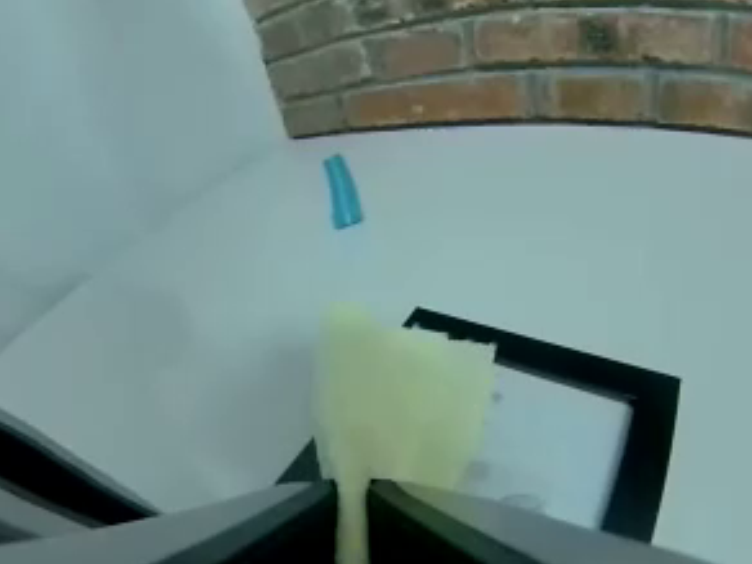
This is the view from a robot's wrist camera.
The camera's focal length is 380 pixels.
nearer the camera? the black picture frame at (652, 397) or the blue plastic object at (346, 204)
black picture frame
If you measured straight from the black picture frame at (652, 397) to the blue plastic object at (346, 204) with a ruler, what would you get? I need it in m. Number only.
0.244
